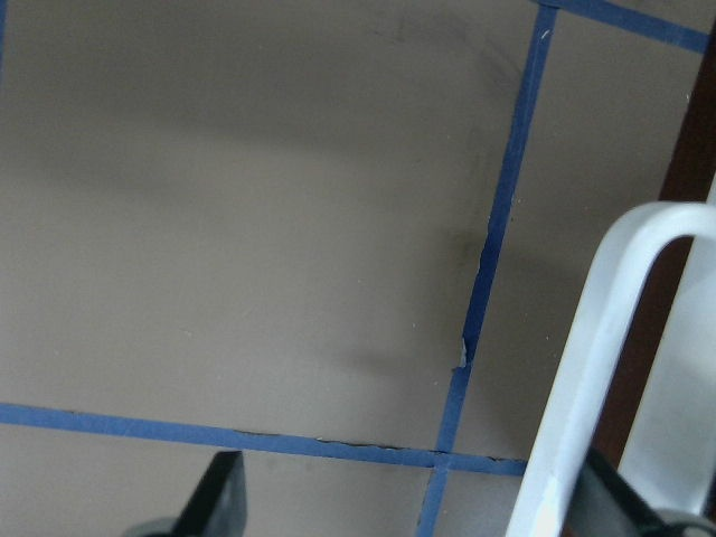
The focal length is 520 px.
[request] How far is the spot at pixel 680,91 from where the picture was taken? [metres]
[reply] 0.269 m
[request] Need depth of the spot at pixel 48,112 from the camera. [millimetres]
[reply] 224 mm
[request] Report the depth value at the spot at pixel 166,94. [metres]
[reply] 0.230 m
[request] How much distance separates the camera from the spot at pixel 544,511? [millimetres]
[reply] 141 mm
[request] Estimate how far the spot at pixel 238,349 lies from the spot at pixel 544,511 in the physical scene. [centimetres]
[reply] 16.2 cm
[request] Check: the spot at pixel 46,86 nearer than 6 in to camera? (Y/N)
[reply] N
